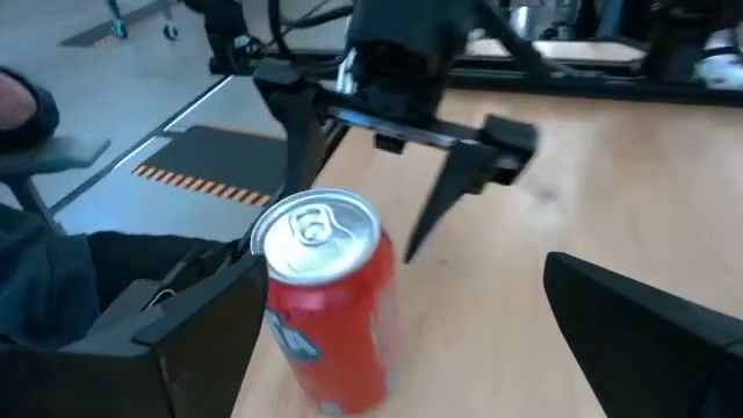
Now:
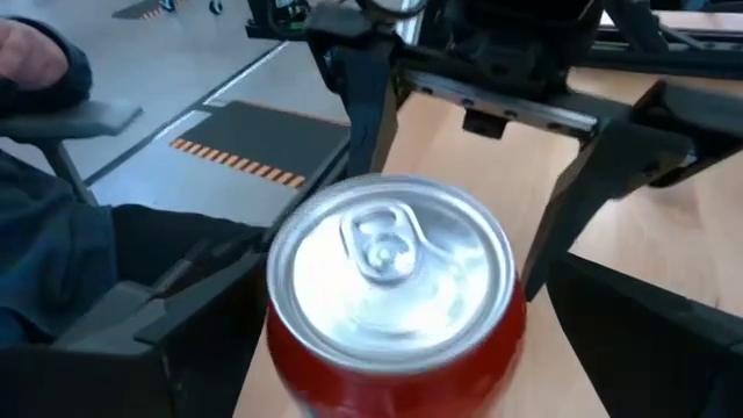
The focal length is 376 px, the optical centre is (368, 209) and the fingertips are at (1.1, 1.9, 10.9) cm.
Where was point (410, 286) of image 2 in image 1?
[326, 246]
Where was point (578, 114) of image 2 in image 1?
[444, 135]
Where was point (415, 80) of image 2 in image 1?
[336, 113]
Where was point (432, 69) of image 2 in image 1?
[346, 105]
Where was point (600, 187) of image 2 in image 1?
[455, 184]
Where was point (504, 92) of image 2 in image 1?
[396, 121]
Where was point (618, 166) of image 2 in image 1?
[463, 170]
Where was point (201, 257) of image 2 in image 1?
[191, 259]
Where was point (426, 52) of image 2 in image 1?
[341, 95]
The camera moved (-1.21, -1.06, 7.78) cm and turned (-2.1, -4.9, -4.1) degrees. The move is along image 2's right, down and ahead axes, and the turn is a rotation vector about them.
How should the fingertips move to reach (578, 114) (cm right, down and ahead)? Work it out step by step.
Match in image 1: (444, 135)
Lens distortion: small
Corrected for the turn = (444, 135) rotated by (2.1, 4.9, 4.1) degrees = (485, 126)
Disparity in x = 485 - 578 = -93 px
Pixels from centre = 485 - 368 = 117 px
Depth = (focal length * move right - pixels from centre * move ahead) / disparity = (376 * (-1.21) - 117 * 7.78) / (-93) = (-454.96 - 910.26) / (-93) = -1365.22 / (-93) = 14.7 cm
Right of the camera = (x - centre x) * depth / focal length = (578 - 368) * 14.7 / 376 = 8.2 cm
Down from the camera = (y - centre y) * depth / focal length = (114 - 209) * 14.7 / 376 = -3.7 cm
From the fingertips = (right, down, depth) - fingertips = (8.2, -3.7, 14.7) - (1.1, 1.9, 10.9) = (7.1, -5.6, 3.8) cm
Between the fingers? no
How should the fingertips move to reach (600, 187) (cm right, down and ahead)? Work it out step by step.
Match in image 1: (455, 184)
Lens distortion: small
Corrected for the turn = (455, 184) rotated by (2.1, 4.9, 4.1) degrees = (492, 177)
Disparity in x = 492 - 600 = -108 px
Pixels from centre = 492 - 368 = 124 px
Depth = (focal length * move right - pixels from centre * move ahead) / disparity = (376 * (-1.21) - 124 * 7.78) / (-108) = (-454.96 - 964.72) / (-108) = -1419.68 / (-108) = 13.1 cm
Right of the camera = (x - centre x) * depth / focal length = (600 - 368) * 13.1 / 376 = 8.1 cm
Down from the camera = (y - centre y) * depth / focal length = (187 - 209) * 13.1 / 376 = -0.8 cm
From the fingertips = (right, down, depth) - fingertips = (8.1, -0.8, 13.1) - (1.1, 1.9, 10.9) = (7.0, -2.7, 2.2) cm
Between the fingers? no
